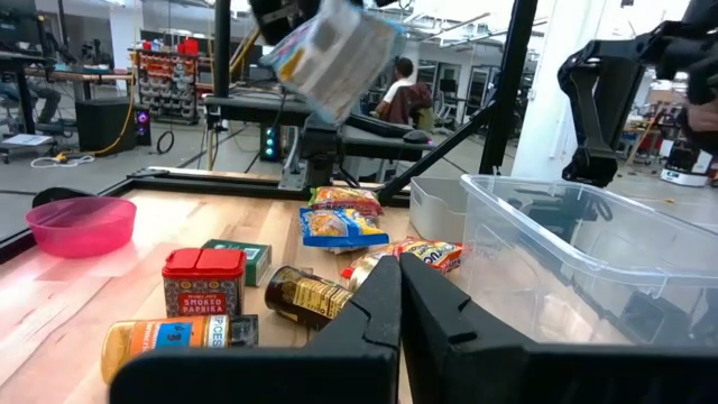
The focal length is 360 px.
Reading the photo left to right like a line of English text, do you come to the bottle at (136,337) before or after the photo's centre? Answer: before
Which way should I slide the crop box to centre the bottle at (136,337), right or left? Answer: left
Under the rule 'ignore the bottle at (136,337) unless it is the farther of it and the packet at (338,230) from the lens', is the bottle at (136,337) ignored? Answer: yes
